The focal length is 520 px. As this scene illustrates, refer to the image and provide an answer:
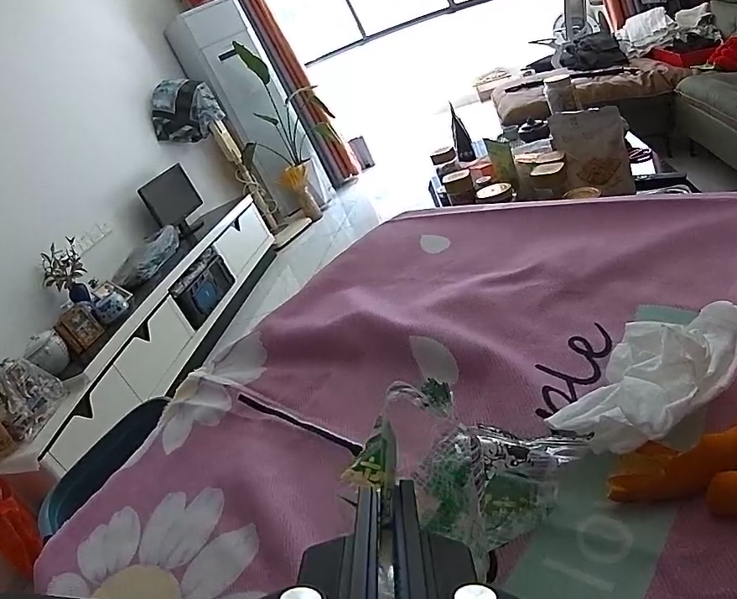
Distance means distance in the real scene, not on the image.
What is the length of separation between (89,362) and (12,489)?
21.52 inches

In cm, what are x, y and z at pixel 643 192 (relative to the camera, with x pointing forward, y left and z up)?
(102.0, -60.5, 25.7)

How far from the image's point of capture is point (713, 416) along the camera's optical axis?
0.543 feet

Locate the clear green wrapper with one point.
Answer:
(485, 466)

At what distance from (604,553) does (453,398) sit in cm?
11.3

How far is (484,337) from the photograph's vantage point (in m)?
0.266

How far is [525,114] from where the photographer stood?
2034 mm

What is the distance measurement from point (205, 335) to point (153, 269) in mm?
422

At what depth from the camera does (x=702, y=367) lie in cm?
16.5

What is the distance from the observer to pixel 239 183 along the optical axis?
3.317m

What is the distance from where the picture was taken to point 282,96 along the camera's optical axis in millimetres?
3320

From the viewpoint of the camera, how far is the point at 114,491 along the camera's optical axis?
0.293 metres

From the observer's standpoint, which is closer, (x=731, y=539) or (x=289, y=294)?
(x=731, y=539)

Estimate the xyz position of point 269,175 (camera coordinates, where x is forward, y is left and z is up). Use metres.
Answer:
(3.358, 0.658, 0.839)

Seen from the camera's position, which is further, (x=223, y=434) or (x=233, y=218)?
(x=233, y=218)

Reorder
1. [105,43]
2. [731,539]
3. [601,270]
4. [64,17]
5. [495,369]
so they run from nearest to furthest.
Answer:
[731,539], [495,369], [601,270], [64,17], [105,43]

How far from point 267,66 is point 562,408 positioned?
11.190 ft

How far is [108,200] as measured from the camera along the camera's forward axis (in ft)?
7.787
